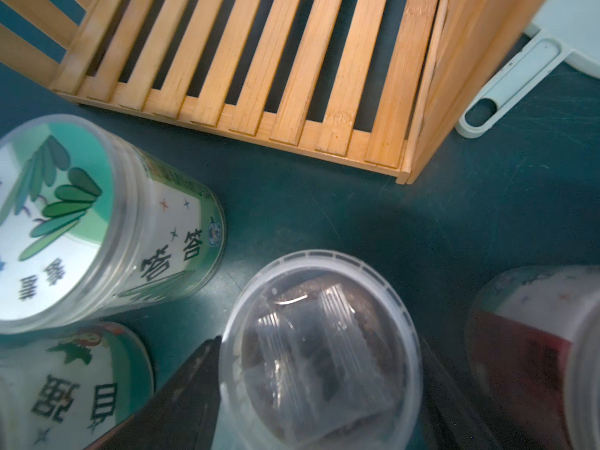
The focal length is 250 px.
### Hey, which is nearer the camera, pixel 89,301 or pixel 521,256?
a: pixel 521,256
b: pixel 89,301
b

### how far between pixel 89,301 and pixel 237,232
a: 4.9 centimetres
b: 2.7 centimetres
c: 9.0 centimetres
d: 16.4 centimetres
c

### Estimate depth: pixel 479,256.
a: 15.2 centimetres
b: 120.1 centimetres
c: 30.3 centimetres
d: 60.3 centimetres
a

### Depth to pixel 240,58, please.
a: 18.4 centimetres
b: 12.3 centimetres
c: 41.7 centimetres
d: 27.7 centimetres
a

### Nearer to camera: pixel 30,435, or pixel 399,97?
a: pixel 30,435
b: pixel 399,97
a

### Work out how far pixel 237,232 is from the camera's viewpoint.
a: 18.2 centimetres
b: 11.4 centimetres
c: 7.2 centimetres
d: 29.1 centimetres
a

